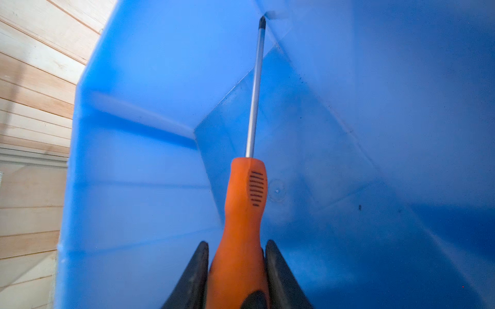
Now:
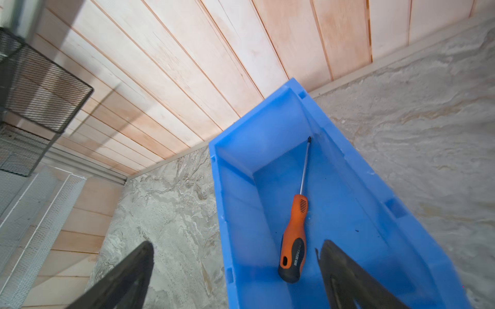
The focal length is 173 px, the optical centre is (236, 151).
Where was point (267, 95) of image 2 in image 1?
out of view
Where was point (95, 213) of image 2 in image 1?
[44, 208]
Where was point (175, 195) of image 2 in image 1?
hidden
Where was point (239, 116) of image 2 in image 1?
hidden
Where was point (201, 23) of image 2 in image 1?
out of view
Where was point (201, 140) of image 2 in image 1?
hidden
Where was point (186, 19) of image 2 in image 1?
out of view
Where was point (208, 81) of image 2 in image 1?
out of view
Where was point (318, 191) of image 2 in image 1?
[289, 142]
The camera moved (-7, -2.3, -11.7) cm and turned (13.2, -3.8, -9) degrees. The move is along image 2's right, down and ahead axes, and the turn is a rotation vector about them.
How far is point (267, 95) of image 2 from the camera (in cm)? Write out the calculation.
In image 1: out of view, so can't triangulate
Estimated depth ~ 39.0 cm
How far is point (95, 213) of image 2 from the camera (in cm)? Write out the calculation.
In image 1: (44, 208)
Lens distortion: small
With the camera's turn undone = (44, 208) rotated by (-13.2, 3.8, 9) degrees = (44, 218)
Parallax in x = 44 - 95 = -51 px
Pixels from centre = 44 - 236 = -192 px
Depth = (focal length * move right - pixels from centre * move ahead) / parallax = (173 * (-7) - (-192) * (-11.7)) / (-51) = (-1211 - 2246.4) / (-51) = -3457.4 / (-51) = 67.8 cm
